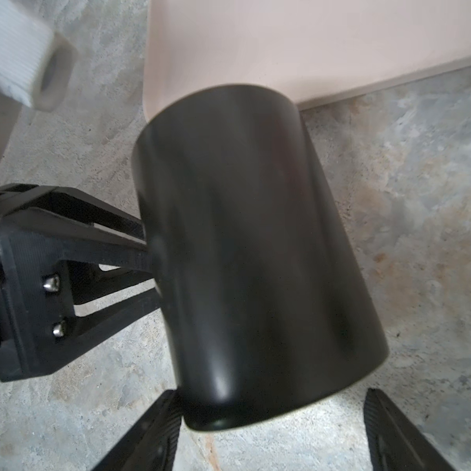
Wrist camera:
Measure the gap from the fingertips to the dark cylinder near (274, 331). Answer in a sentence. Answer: Distance from the claw tips to the dark cylinder near (274, 331) is estimated at 3.1 cm.
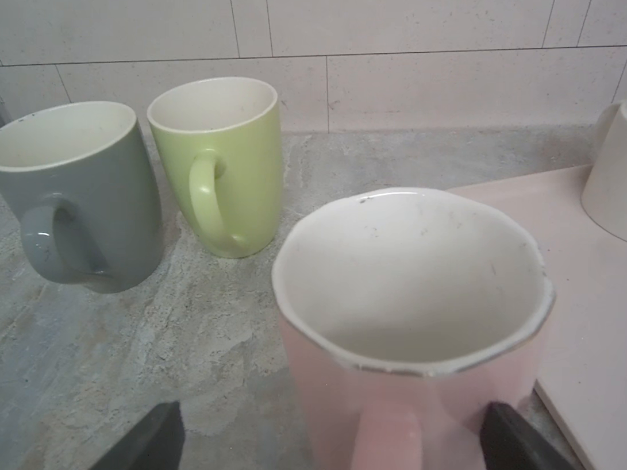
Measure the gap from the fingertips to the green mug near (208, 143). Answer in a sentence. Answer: Distance from the claw tips to the green mug near (208, 143) is estimated at 15.8 cm.
